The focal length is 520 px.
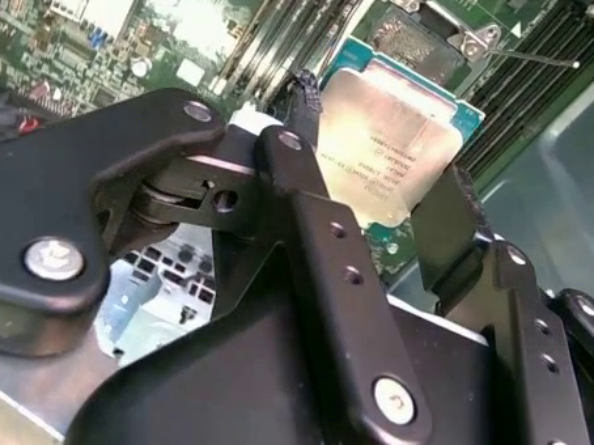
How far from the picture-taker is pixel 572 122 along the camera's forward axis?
0.912 feet

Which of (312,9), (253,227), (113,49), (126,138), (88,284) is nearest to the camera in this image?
(88,284)

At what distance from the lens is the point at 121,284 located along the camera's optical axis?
349 millimetres

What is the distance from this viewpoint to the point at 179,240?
393 mm

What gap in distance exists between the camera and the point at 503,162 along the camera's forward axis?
0.30 metres

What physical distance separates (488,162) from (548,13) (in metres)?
0.09

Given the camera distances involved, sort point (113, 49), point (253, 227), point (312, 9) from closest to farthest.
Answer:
point (253, 227)
point (312, 9)
point (113, 49)

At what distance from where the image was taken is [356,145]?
150 mm

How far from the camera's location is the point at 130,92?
0.31m

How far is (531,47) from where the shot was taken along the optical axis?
0.26 meters

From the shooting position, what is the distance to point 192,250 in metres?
0.40

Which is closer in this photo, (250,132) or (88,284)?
(88,284)

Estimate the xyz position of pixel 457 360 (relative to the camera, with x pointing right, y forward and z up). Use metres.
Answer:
(0.027, 0.087, -0.023)

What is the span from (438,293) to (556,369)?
5.1cm

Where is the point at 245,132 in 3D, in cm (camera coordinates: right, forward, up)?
(-1.2, 12.0, 2.1)

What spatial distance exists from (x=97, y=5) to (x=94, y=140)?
8.85 inches

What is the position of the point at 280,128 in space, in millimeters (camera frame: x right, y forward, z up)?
(-4, 118, 21)

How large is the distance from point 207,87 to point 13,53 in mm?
113

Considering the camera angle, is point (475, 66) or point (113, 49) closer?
point (475, 66)

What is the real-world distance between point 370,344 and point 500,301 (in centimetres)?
4.5

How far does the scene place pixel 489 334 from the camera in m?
0.10

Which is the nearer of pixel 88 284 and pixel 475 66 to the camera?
pixel 88 284

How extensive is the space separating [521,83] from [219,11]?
17.0 centimetres
